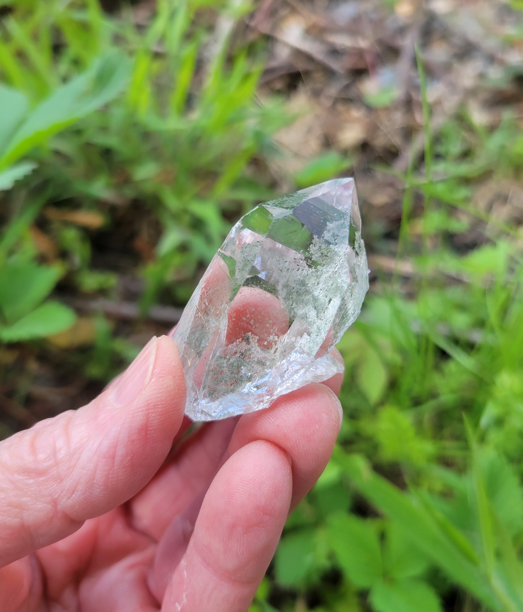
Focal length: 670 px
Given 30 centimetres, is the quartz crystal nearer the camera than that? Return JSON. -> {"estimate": true}
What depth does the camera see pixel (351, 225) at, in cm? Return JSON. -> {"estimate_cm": 12.8}
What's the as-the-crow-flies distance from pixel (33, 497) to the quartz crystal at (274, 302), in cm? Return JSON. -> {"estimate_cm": 5.4}
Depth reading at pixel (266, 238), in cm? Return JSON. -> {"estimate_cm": 12.7}
